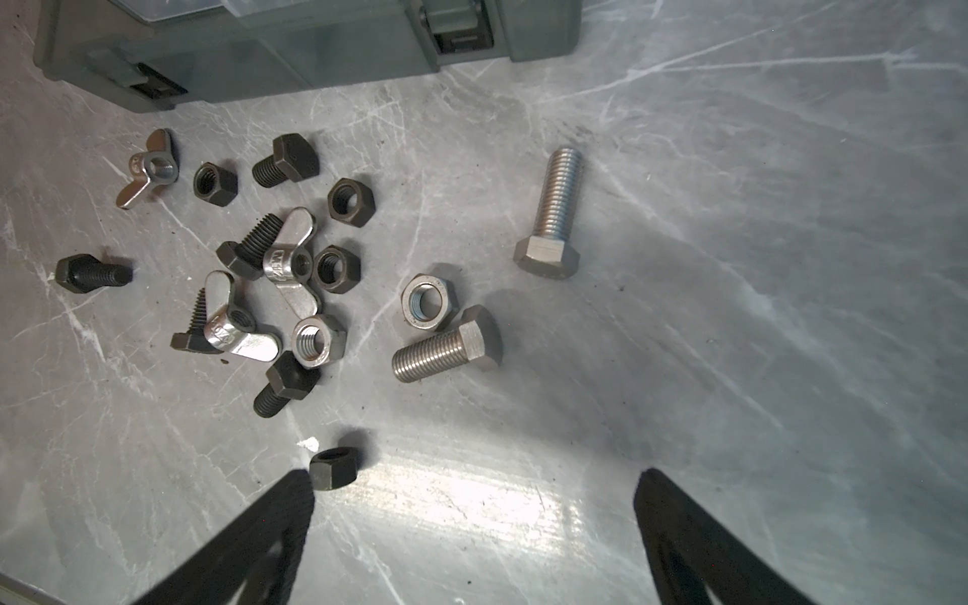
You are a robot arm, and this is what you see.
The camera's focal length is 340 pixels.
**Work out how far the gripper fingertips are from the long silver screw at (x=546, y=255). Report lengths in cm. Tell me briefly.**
8.0 centimetres, roughly.

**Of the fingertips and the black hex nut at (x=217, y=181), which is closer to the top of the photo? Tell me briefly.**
The black hex nut at (x=217, y=181) is nearer the top of the photo than the fingertips.

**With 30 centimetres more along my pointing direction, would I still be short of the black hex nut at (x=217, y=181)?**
no

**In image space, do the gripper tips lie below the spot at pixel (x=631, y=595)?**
No.

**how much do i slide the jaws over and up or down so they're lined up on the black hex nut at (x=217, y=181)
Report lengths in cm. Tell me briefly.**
I'd say 14.7 centimetres left and 5.3 centimetres up.

